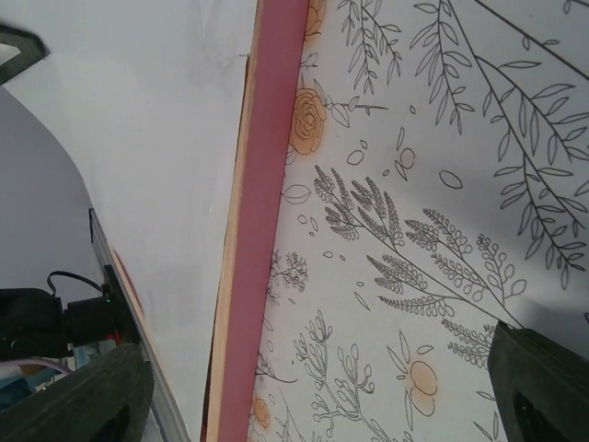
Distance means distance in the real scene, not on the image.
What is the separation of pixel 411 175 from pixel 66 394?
0.098 metres

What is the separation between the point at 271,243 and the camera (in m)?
0.190

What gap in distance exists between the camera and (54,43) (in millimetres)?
303

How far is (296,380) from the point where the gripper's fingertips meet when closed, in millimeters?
101

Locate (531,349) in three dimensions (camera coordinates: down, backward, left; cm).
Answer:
(2.7, -7.8, -4.9)

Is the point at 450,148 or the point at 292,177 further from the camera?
the point at 292,177

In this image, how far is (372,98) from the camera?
12.7 centimetres

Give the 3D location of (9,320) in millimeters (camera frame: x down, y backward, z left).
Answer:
(120, -488, 342)

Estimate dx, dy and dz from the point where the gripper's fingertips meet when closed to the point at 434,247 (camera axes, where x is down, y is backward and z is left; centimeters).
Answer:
(-2.7, -1.7, -3.3)

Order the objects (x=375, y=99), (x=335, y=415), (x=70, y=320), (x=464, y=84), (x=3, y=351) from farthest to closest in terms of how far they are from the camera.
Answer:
(x=70, y=320), (x=3, y=351), (x=335, y=415), (x=375, y=99), (x=464, y=84)

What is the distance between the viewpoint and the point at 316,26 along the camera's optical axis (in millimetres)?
147

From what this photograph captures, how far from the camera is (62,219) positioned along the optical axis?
79.0 centimetres

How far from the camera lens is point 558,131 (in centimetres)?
8.1

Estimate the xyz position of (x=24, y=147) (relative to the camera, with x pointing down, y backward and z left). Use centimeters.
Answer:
(-12.8, -71.2, 47.2)

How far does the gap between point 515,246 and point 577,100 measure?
3.4cm

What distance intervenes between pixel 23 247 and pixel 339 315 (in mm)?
817

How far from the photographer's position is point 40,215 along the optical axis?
76.7cm

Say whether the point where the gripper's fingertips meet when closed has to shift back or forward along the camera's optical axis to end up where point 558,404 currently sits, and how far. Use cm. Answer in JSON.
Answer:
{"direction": "back", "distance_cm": 2.5}

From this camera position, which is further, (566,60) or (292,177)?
(292,177)

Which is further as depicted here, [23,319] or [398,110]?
[23,319]

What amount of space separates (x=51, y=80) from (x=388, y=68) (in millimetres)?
314

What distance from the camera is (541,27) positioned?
82mm

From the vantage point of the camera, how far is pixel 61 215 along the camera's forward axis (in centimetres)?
78.6

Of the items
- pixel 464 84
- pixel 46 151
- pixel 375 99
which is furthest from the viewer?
pixel 46 151

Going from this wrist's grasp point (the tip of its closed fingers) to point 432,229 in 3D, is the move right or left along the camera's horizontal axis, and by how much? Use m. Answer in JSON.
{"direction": "right", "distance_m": 0.033}

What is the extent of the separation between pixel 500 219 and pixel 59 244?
88.1 centimetres

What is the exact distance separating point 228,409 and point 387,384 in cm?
12.6
